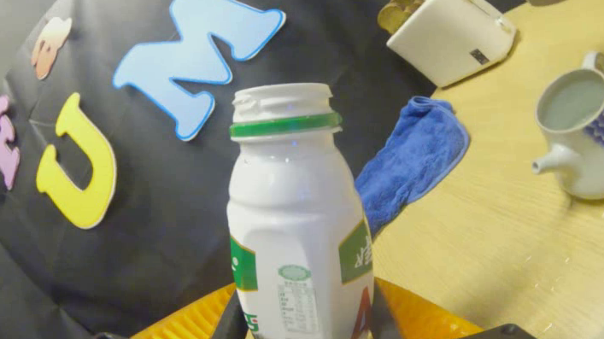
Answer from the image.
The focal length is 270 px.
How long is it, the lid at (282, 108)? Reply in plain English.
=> Best guess, 3.2 cm.
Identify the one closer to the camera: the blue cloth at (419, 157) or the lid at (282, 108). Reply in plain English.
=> The lid sits closer.
